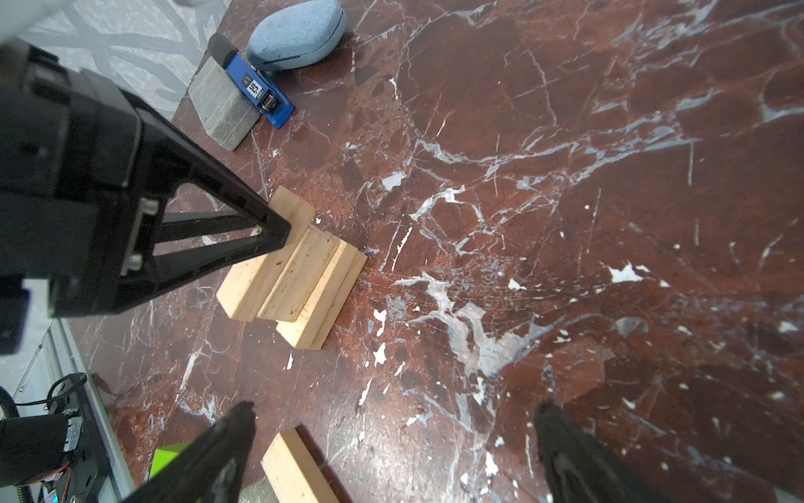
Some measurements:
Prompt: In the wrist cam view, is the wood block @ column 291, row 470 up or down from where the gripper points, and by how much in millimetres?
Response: down: 111 mm

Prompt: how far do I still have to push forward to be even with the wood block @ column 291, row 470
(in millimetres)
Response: 43 mm

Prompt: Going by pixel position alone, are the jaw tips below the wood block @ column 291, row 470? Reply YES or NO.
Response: NO

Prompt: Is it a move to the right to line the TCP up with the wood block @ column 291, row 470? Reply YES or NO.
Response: NO

